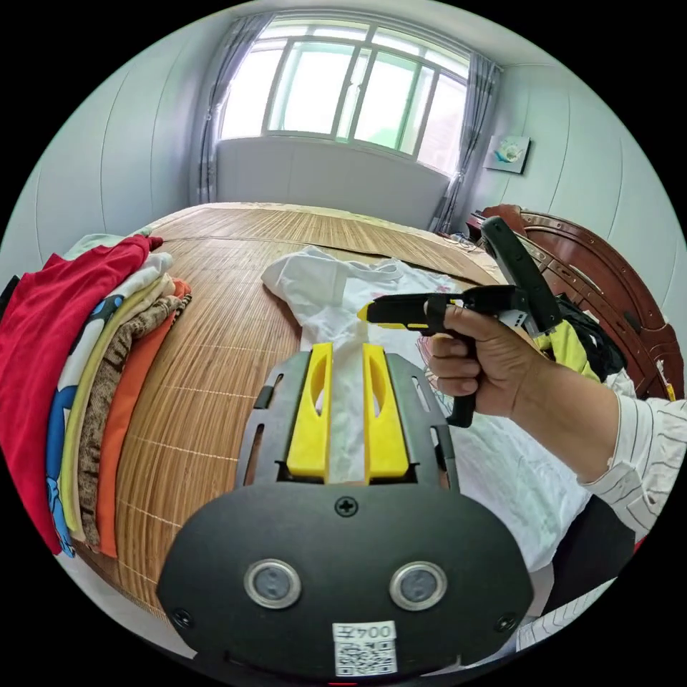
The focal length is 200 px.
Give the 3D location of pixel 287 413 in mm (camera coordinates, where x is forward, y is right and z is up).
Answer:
(78, -24, -26)

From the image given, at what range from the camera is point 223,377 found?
0.798 feet

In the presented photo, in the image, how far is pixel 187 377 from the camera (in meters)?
0.228

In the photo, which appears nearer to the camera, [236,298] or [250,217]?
[236,298]

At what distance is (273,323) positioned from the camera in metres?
0.343

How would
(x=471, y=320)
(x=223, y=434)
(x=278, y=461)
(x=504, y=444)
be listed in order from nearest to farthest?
(x=278, y=461)
(x=471, y=320)
(x=223, y=434)
(x=504, y=444)

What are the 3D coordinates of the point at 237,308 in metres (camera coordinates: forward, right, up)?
(0.352, -0.208, 0.080)

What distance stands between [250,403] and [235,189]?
2.685 metres

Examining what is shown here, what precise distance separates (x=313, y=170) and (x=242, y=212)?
4.448 feet

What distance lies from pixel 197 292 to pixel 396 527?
504 mm

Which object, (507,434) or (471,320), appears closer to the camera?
(471,320)

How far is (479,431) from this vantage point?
0.255 m

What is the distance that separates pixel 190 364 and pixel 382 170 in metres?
2.667

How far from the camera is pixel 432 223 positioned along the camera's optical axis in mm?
2210

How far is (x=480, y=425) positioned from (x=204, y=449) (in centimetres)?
37.9

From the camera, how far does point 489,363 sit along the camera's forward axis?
14.5cm

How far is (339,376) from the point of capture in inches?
11.17

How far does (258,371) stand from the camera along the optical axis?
0.866 ft

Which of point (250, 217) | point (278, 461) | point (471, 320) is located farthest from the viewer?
point (250, 217)

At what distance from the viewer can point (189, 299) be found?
0.338 metres

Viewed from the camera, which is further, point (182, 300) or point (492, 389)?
point (182, 300)

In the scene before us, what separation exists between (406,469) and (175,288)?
459 mm

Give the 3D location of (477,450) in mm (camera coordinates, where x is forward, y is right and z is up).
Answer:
(232, 191, -145)
